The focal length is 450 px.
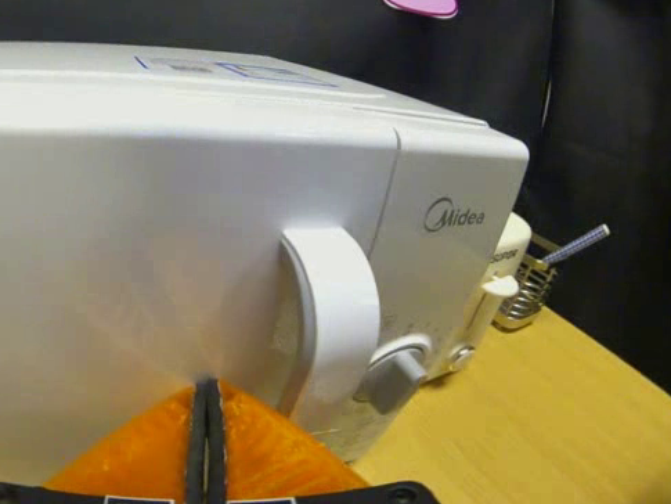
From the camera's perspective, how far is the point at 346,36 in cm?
55.6

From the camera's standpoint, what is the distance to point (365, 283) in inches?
4.45

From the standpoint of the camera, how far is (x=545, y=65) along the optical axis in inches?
30.17

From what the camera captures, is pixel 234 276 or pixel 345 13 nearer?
pixel 234 276

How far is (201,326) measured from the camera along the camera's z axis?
117 millimetres

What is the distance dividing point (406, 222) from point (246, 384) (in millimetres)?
79

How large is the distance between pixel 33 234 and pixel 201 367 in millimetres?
69

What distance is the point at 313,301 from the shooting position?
104 millimetres

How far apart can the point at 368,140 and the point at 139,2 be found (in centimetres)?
46.6

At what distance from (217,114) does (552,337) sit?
49.9 cm

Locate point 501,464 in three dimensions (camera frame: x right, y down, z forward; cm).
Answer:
(14.1, 18.8, 29.2)

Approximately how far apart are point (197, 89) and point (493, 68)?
0.760 m

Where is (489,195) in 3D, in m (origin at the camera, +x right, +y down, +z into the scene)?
(0.056, -0.020, 0.152)

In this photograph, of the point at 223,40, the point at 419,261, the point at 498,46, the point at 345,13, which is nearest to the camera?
the point at 419,261

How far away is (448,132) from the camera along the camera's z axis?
132 millimetres

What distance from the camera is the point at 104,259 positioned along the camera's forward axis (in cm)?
9.1

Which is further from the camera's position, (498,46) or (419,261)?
(498,46)

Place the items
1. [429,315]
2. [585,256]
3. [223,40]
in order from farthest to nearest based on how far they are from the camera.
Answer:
[585,256] > [223,40] > [429,315]

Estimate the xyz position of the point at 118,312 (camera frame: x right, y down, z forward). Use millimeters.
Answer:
(-53, 19, 101)

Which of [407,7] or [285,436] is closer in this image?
[285,436]

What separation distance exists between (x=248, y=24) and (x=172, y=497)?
0.561 meters

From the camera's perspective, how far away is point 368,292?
0.113m

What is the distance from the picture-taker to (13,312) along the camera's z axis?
8.6 centimetres
